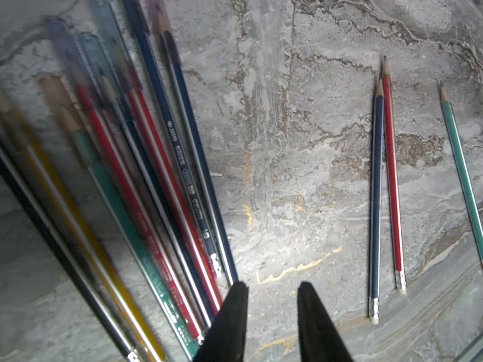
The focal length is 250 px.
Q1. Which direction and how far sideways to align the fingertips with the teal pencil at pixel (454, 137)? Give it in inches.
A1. For the teal pencil at pixel (454, 137): 6.4 in right.

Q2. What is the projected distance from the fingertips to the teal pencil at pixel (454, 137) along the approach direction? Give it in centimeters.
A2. Something like 14.5 cm.

